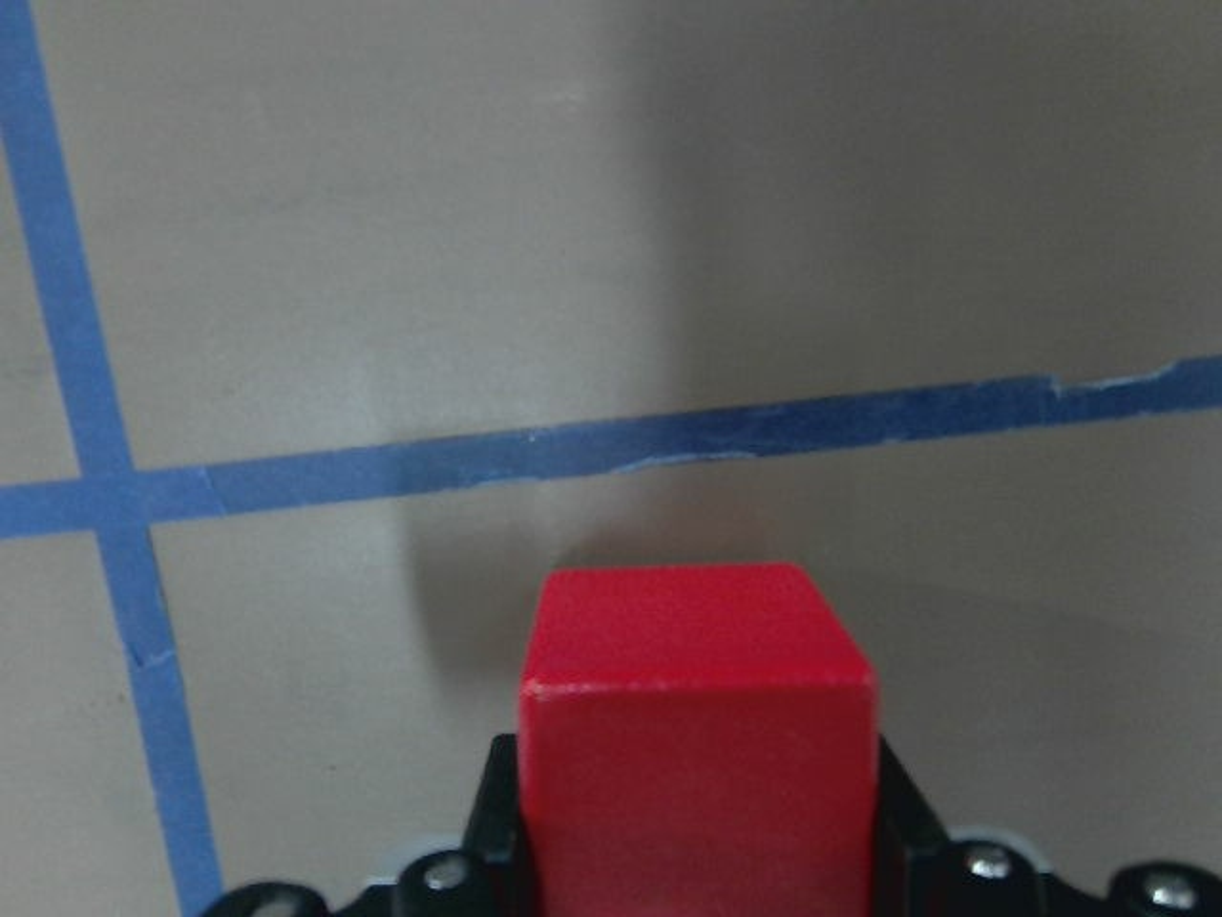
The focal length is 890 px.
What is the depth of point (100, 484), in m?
0.166
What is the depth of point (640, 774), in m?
0.122
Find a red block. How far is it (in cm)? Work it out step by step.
Position in the image: (697, 736)
Edges: (520, 740), (877, 740)
Span in pixels = 877 − 520 = 357 px
Actual span ≈ 4.9 cm
Distance = focal length × actual span ÷ span in pixels = 890 × 4.9 ÷ 357 = 12.2 cm
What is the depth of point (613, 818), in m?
0.122
